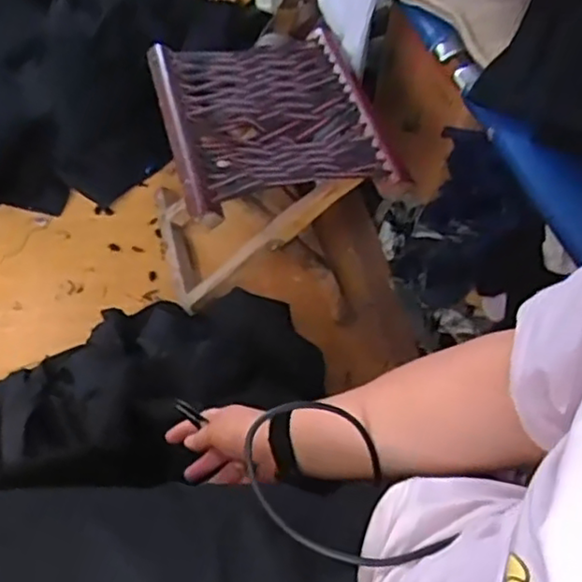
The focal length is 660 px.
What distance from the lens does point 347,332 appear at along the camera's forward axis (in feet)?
3.435

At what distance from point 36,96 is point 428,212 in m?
0.707

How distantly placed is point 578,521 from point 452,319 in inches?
36.15

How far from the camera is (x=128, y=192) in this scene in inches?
48.06

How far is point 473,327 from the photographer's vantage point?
110.9 centimetres

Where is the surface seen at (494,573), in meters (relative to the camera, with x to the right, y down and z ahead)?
(0.091, 0.128, 0.304)

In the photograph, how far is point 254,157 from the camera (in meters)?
0.862

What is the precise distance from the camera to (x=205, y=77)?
0.935 metres

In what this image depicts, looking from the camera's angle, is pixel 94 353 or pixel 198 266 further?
pixel 198 266

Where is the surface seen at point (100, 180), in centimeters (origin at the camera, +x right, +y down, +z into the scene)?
(-35.5, -20.6, 120.0)

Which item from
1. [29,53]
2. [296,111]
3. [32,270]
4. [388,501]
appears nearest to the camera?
[388,501]

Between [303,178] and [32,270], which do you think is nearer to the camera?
[303,178]

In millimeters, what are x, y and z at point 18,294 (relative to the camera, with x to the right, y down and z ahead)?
(-445, 5, 1027)

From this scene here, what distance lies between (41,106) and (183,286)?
39.3 cm

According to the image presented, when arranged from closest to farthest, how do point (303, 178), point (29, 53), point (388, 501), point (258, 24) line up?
point (388, 501) → point (303, 178) → point (29, 53) → point (258, 24)

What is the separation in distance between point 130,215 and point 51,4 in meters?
0.401

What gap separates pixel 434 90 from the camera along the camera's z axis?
1.205 metres

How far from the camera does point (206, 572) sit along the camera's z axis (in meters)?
0.367

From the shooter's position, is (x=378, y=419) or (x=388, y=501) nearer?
(x=388, y=501)

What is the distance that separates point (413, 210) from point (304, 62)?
0.376 metres

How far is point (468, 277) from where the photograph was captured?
3.709 ft

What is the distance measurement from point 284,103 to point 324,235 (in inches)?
11.85

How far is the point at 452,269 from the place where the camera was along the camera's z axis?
114.5cm
